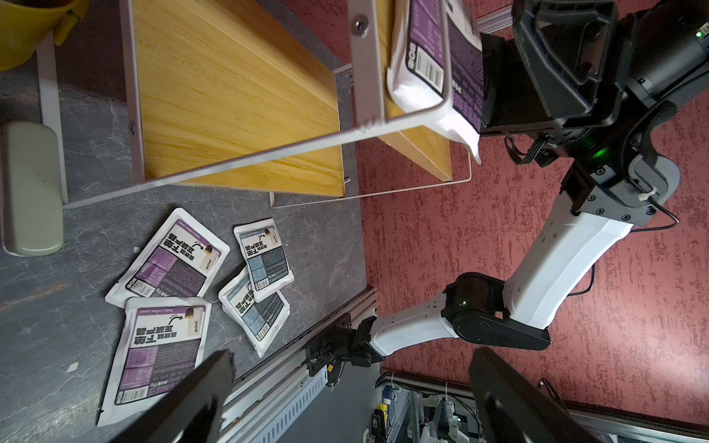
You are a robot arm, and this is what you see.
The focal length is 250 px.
distance from the spot at pixel (204,244) to the spot at pixel (370,304)? (Unit: meters) Answer: ~0.626 m.
Distance, the spot at pixel (333,285) to the spot at pixel (507,404)? (Unit: meters) Answer: ~0.618 m.
Say how much deeper the spot at pixel (204,244) sits than the spot at pixel (108,153). (Unit: meters) Answer: ~0.079 m.
